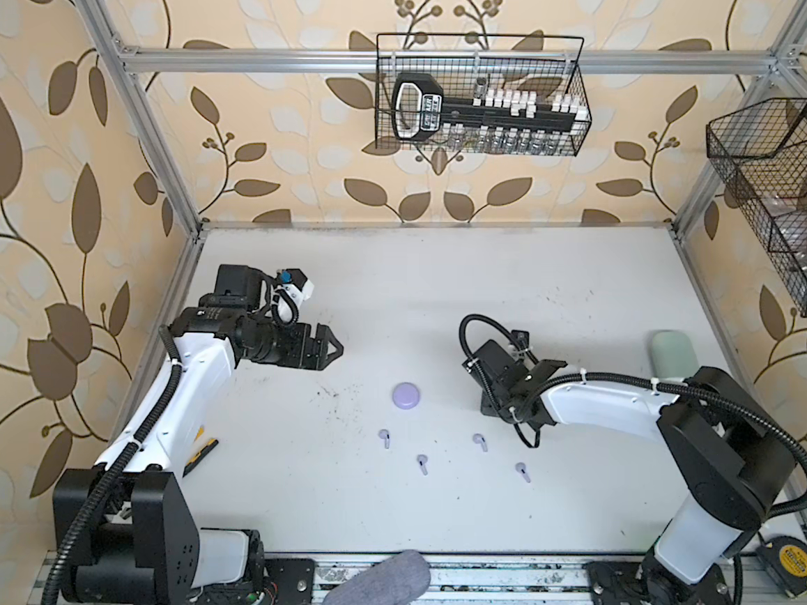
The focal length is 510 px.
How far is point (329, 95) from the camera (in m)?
1.002
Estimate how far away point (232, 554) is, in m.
0.625
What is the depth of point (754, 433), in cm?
48.7
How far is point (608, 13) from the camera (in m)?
0.884
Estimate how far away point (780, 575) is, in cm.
74.4
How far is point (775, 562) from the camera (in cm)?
75.3
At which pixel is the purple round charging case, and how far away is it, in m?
(405, 395), 0.941 m
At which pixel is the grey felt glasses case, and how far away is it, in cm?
(397, 579), 72.8 cm
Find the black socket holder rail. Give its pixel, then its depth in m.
(422, 109), 0.849 m
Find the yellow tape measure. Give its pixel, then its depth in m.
(796, 567), 0.743 m
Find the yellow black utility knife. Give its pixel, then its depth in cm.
(214, 442), 89.2 cm
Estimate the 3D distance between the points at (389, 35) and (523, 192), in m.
0.483
